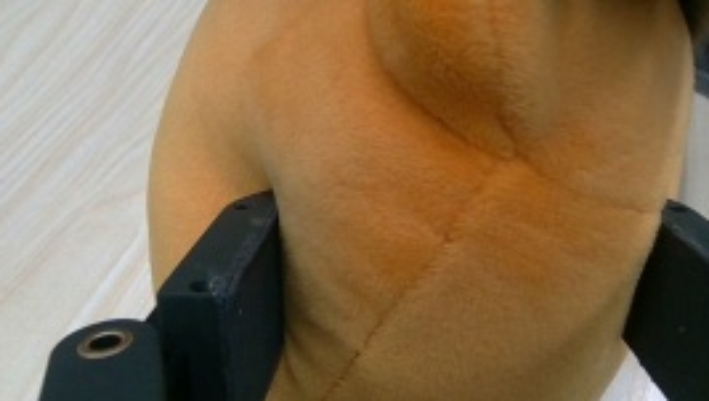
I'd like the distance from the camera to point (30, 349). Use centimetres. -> 19 centimetres, roughly.
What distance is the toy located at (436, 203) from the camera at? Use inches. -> I'd estimate 3 inches.
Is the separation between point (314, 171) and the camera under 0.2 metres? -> yes
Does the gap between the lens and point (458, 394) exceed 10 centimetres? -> no
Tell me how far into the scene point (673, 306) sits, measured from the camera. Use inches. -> Depth: 3 inches.
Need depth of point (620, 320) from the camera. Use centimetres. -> It's about 9 centimetres away.
